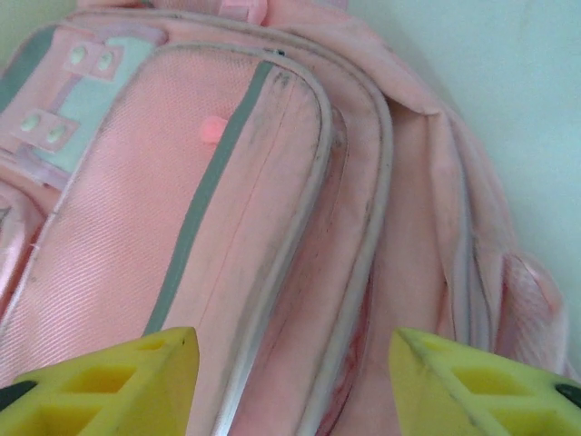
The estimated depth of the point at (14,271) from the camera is 8 in.
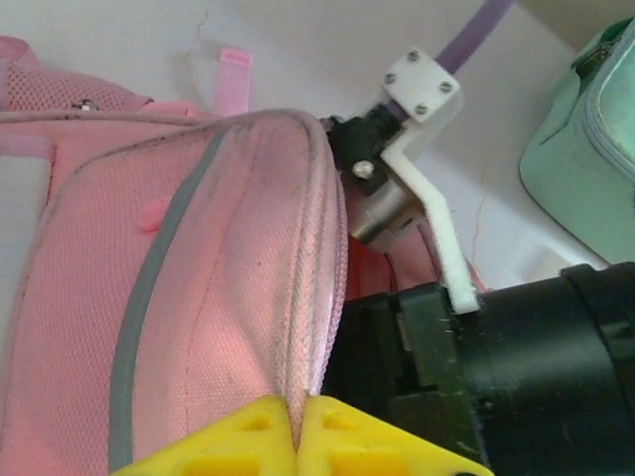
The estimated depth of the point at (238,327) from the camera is 4 in.
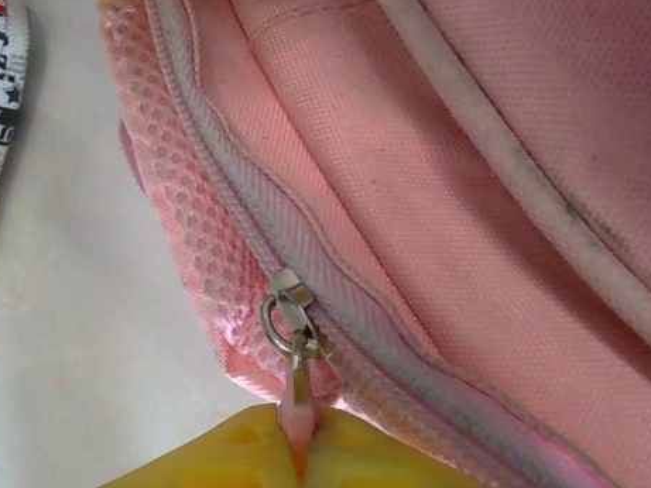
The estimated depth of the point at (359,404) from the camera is 4 in.
